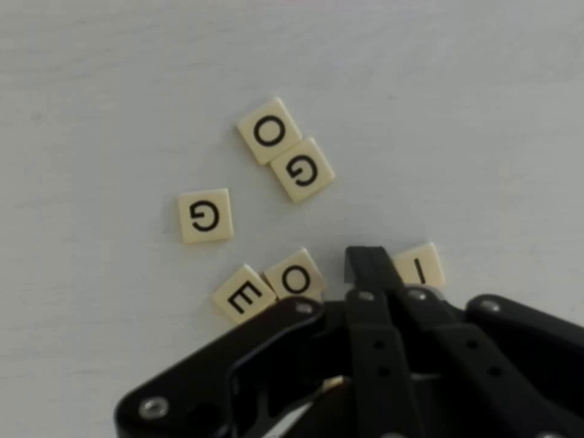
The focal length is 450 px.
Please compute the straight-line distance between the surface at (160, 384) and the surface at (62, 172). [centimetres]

They're about 10.3 centimetres apart.

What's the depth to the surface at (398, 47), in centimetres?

17.1 centimetres from the camera.

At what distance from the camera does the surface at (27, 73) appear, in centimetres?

Close to 15.5 centimetres.

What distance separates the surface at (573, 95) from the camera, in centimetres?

Close to 18.1 centimetres.

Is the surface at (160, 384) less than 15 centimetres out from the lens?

yep

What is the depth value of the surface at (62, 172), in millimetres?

Somewhere near 161 millimetres.

